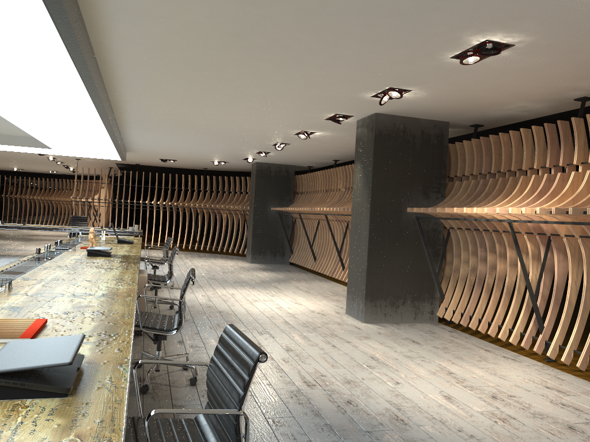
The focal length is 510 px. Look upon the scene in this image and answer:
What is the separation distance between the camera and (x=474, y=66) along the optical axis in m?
4.56

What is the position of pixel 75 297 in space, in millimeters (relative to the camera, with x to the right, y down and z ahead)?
(-1381, 540, 3218)

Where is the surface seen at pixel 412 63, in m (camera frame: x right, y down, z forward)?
(1.05, -1.34, 4.57)

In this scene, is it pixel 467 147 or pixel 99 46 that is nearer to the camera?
pixel 99 46

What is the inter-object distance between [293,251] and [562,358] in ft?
31.5

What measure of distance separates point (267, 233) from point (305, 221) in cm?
121

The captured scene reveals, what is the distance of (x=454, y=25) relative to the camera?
144 inches

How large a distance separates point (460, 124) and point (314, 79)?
282 cm

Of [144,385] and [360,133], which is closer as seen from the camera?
[144,385]

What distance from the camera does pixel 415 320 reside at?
693 cm

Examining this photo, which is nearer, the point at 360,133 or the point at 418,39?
the point at 418,39

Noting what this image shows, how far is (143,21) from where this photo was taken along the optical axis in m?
3.93

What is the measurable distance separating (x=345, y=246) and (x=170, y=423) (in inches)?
353

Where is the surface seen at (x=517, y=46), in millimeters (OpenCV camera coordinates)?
(1737, -1299, 3996)

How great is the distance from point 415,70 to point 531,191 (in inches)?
80.7

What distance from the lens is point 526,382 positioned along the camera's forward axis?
4513mm

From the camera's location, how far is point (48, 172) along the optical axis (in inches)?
969

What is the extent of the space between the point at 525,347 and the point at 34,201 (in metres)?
25.0

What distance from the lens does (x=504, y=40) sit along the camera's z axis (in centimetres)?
389

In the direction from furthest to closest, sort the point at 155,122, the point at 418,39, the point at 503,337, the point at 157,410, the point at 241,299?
1. the point at 155,122
2. the point at 241,299
3. the point at 503,337
4. the point at 418,39
5. the point at 157,410

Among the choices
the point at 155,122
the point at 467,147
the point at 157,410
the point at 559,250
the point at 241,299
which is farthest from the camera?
the point at 155,122

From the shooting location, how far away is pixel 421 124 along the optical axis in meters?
6.93

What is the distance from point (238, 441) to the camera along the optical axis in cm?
175
